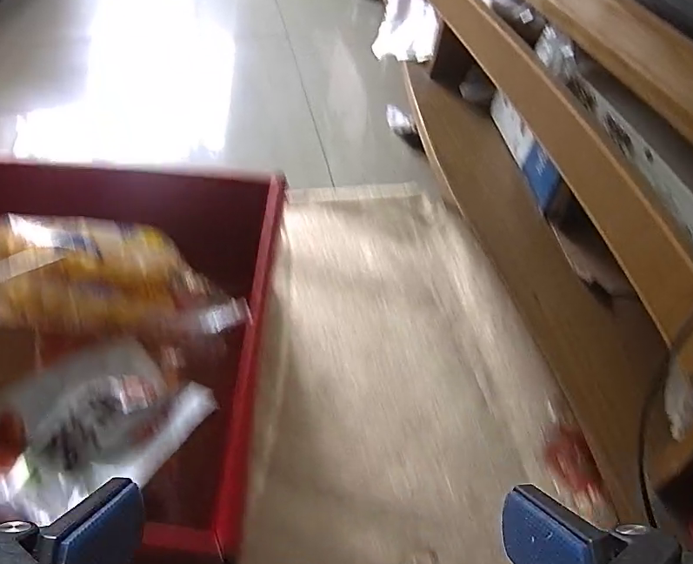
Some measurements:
Find the distance between the point near (77, 426) and the camera. Answer in m. 0.191 meters
What's the camera's distance to the red box near (243, 365)? Answer in m. 0.218 meters
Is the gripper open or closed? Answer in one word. Open
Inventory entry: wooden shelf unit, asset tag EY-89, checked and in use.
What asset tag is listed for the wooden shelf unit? The asset tag listed for the wooden shelf unit is EY-89.
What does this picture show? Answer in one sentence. A blurry view past two gripper fingers shows a red box with yellow and silvery-white packets in it, a beige surface next to it, and wooden shelves on the right.
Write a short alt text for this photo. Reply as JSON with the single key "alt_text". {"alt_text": "A red box holding shiny packets beside wooden shelves, seen from above a gripper"}
